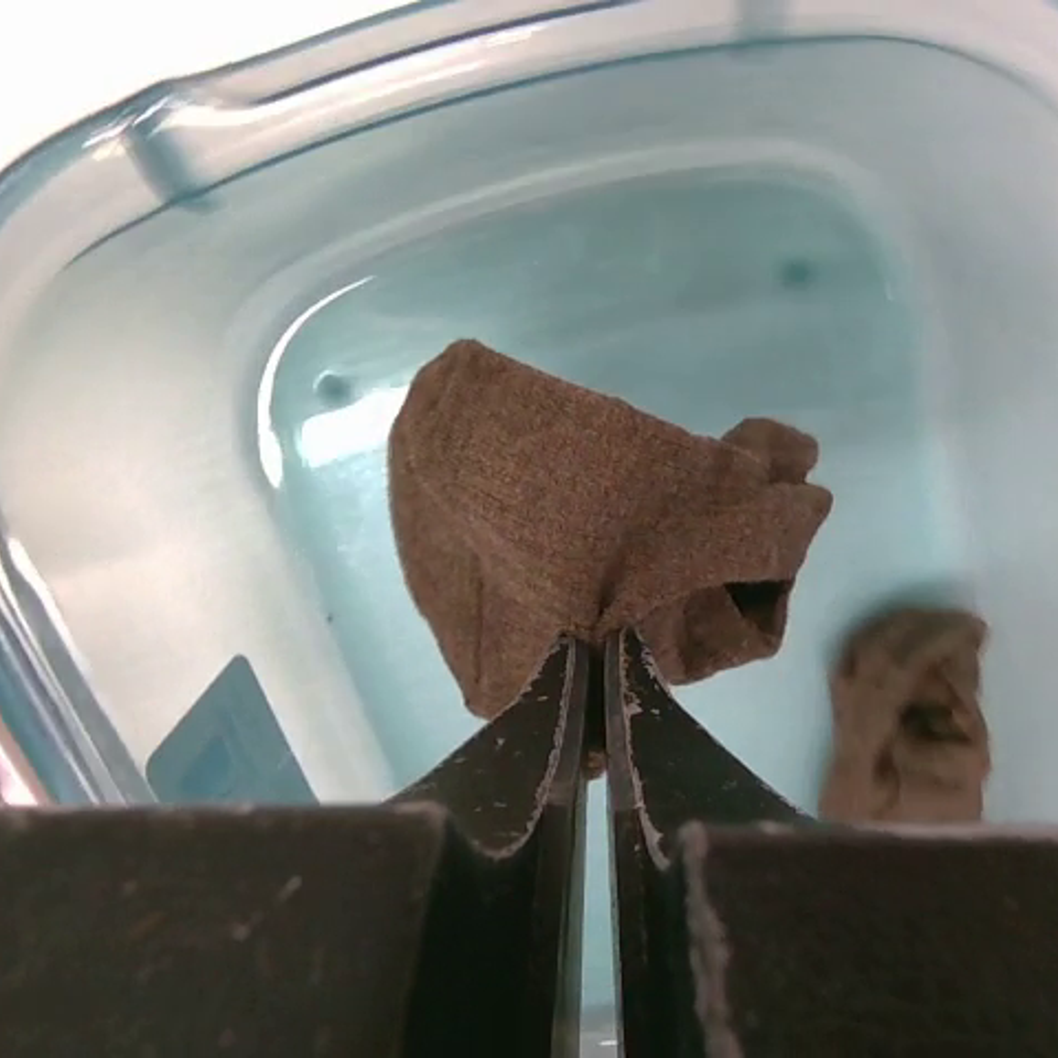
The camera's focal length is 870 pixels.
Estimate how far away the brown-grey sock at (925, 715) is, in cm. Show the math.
Real size ≈ 4.2 cm
Edge pixels: (834, 715), (981, 715)
Size in the image = 981 - 834 = 147 px
Depth = focal length × real size / size in the image = 870 × 4.2 / 147 = 24.9 cm
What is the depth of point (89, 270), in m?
0.224
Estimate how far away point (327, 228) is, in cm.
22.0
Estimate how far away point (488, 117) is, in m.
0.211
